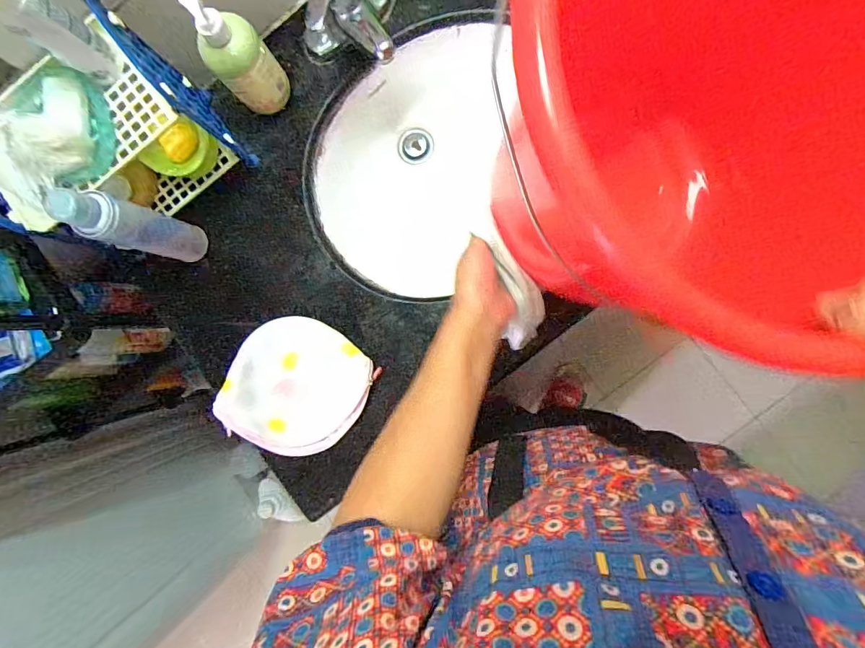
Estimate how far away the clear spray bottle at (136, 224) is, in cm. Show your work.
Edge pixels: (44, 197), (208, 249)
Actual span: about 20.4 cm
Span in pixels = sqrt((208 - 44)^2 + (249 - 197)^2) = 172 px
Focal length: about 440 px
Distance from the camera = focal length * actual span / span in pixels = 440 * 20.4 / 172 = 52.2 cm
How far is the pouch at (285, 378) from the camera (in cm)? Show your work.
Edge pixels: (327, 324), (267, 451)
Actual span: about 18.5 cm
Span in pixels = sqrt((327 - 267)^2 + (451 - 324)^2) = 140 px
Distance from the camera = focal length * actual span / span in pixels = 440 * 18.5 / 140 = 58.1 cm
